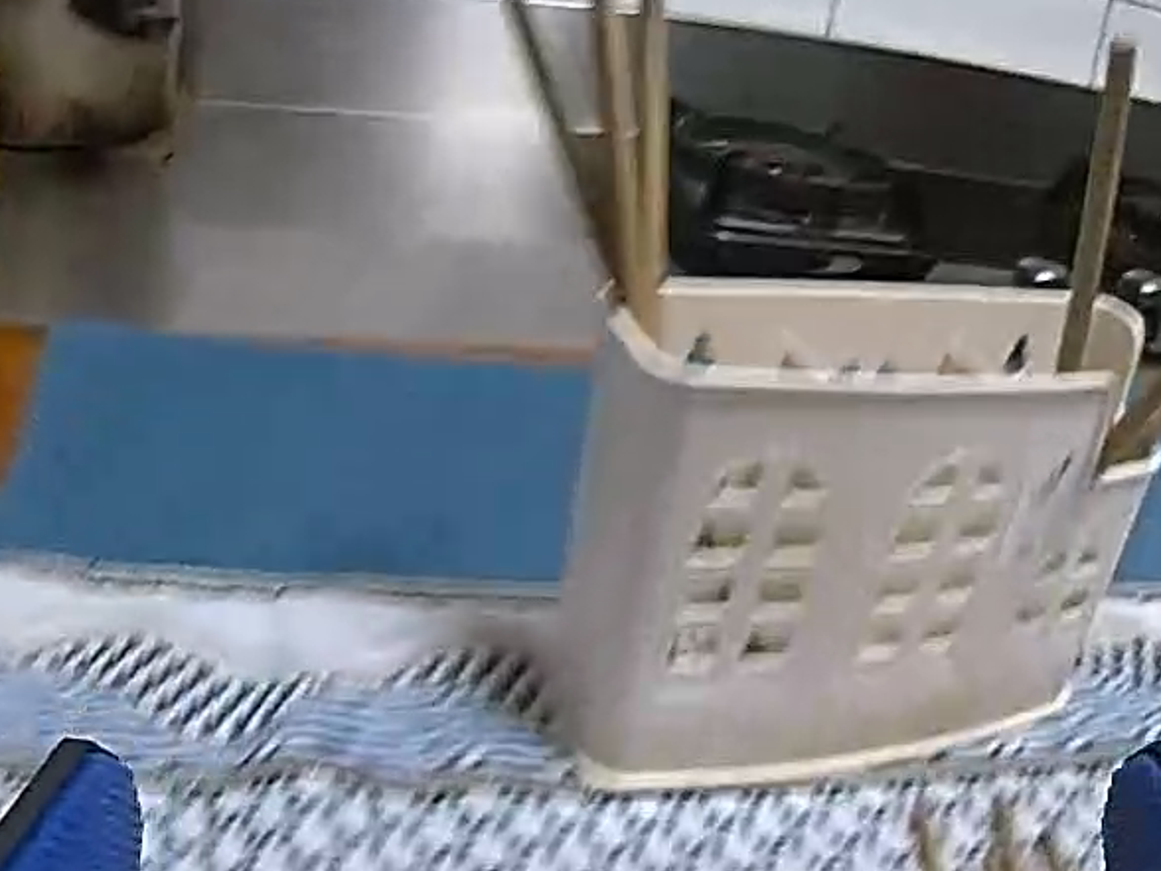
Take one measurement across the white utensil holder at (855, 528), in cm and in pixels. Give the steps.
Physical size: about 15.7 cm
Edges: (848, 769), (857, 287)
Apparent size = sqrt((857 - 848)^2 + (769 - 287)^2) = 482 px
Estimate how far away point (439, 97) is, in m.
1.104
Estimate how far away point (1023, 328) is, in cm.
40.4
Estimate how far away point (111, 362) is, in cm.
52.0
